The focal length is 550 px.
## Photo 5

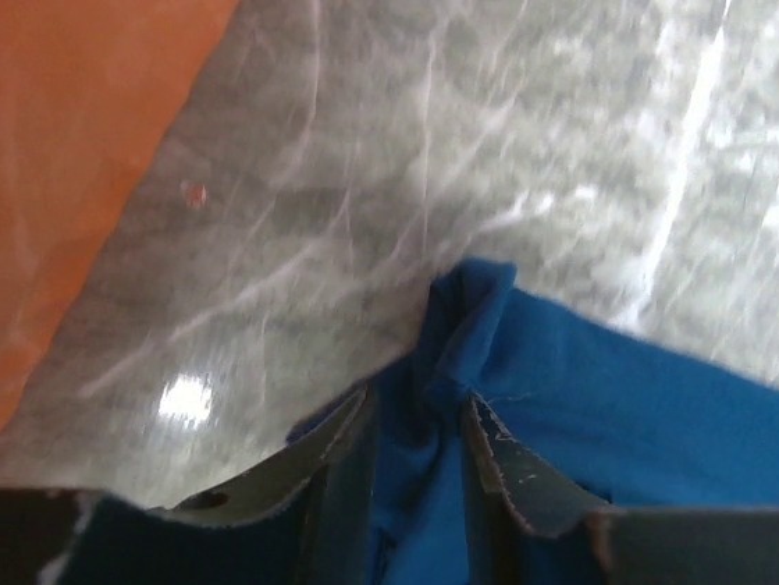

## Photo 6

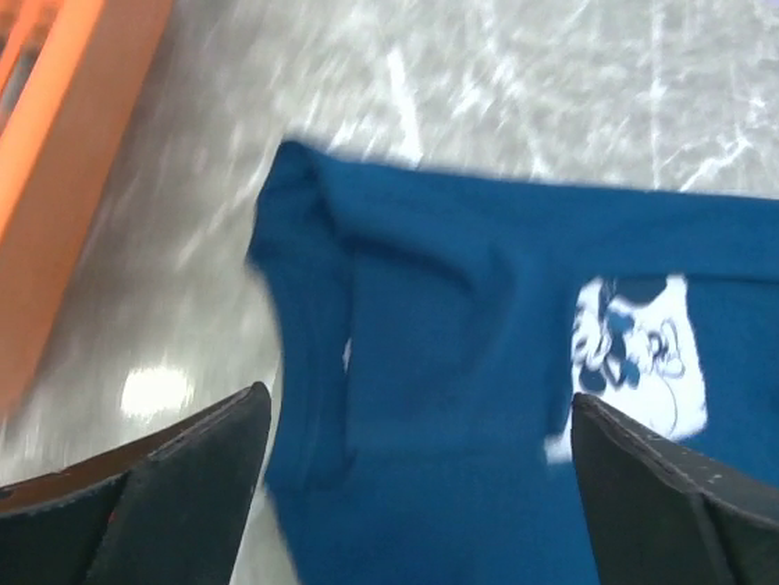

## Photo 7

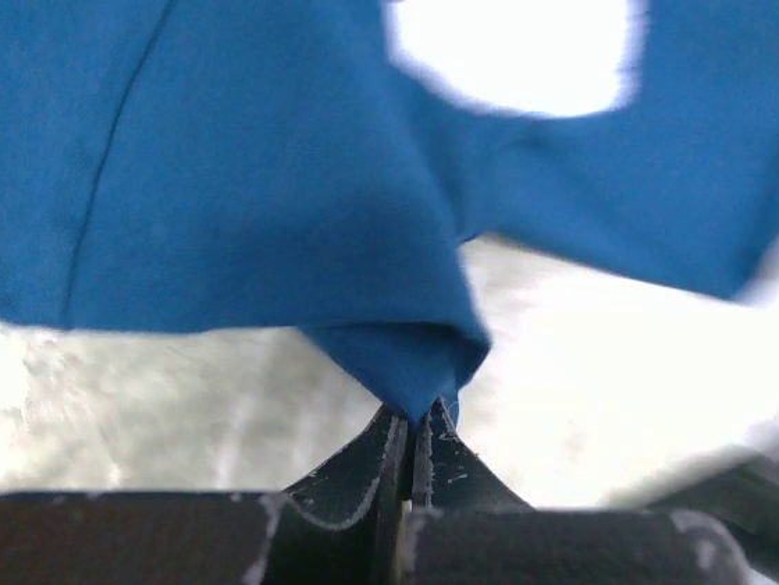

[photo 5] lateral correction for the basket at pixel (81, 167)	Left 9 cm.
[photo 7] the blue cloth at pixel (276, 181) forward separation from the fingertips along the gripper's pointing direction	8 cm.
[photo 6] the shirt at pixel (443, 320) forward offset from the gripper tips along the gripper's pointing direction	16 cm.
